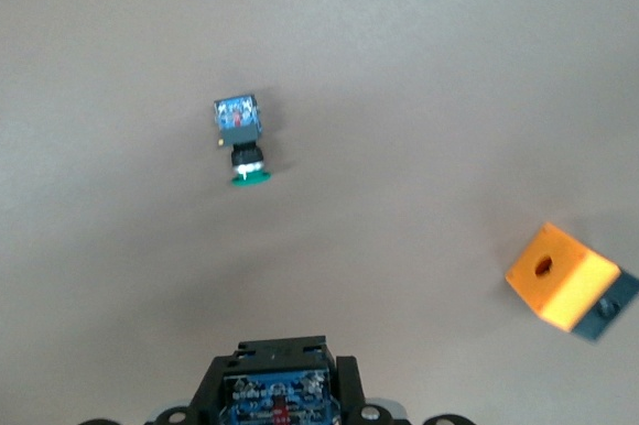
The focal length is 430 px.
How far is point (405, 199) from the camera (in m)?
0.420
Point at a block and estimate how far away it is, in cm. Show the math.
Pixel: (572, 286)
Endpoints: (546, 320), (594, 252)
Apparent size = √((594 - 546)² + (320 - 252)²) = 83 px
Actual size ≈ 7.2 cm
Depth = focal length · actual size / apparent size = 430 · 7.2 / 83 = 37.3 cm
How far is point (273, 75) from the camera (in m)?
0.382
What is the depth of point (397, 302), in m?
0.460
